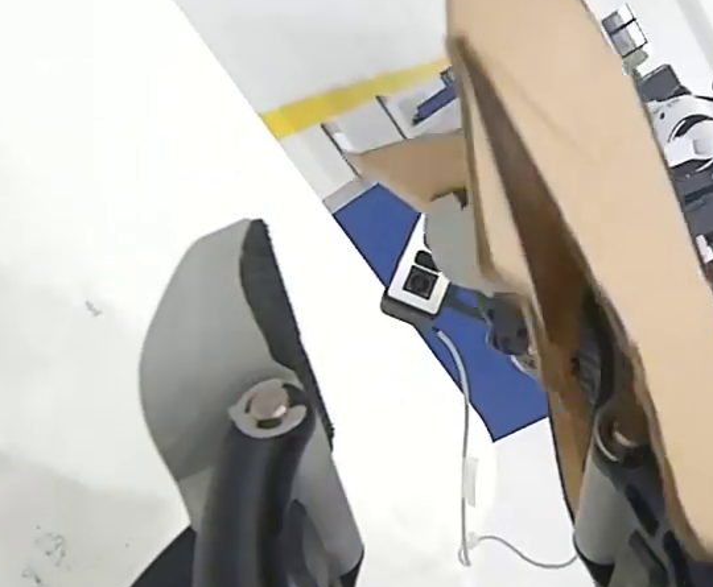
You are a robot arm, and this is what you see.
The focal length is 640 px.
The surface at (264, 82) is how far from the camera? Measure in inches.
87.7 in.
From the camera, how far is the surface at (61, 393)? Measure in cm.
Estimated at 35.0 cm.
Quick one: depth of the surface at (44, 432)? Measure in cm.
It's 33.4 cm away.
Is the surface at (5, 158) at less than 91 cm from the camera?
yes
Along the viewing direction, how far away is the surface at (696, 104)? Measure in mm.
That's 2134 mm.
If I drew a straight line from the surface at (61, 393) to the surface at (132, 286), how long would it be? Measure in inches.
roughly 3.4 in
